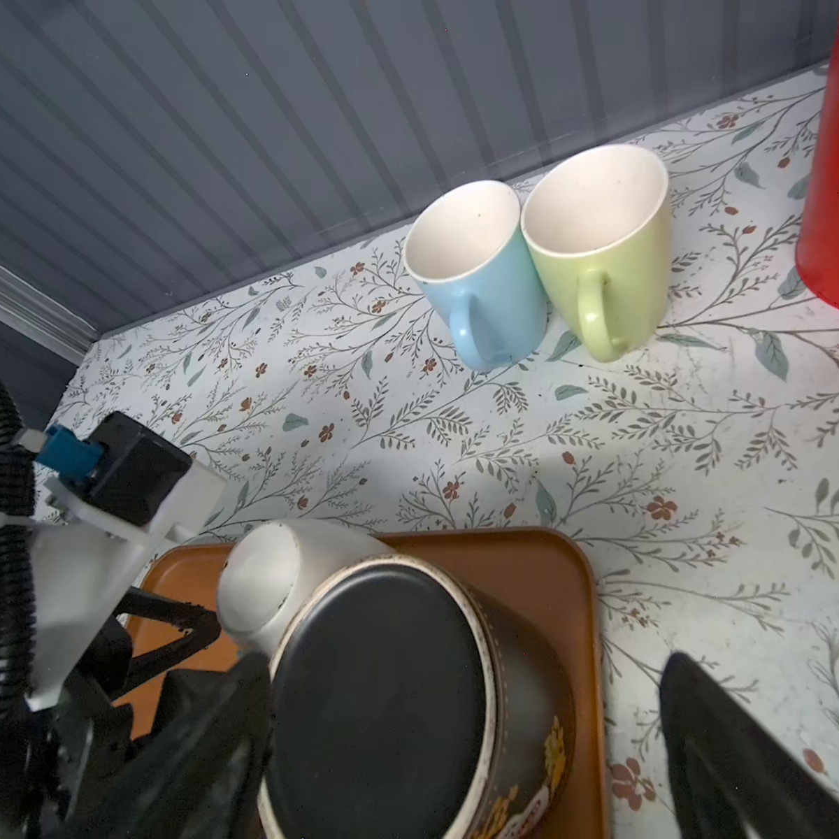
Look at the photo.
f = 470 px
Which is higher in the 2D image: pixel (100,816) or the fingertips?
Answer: The fingertips are higher in the 2D image.
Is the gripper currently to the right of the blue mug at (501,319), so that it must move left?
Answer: no
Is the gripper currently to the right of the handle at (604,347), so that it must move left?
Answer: no
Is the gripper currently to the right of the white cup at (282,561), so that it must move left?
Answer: yes
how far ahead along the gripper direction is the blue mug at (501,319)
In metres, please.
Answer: Approx. 0.241 m.
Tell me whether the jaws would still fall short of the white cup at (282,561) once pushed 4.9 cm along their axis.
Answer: yes
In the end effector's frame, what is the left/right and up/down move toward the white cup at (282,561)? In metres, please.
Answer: Move the gripper 0.087 m left and 0.078 m down.
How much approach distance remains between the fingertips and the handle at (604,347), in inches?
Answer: That'd be 6.9 in.
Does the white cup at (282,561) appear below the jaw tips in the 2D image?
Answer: No.
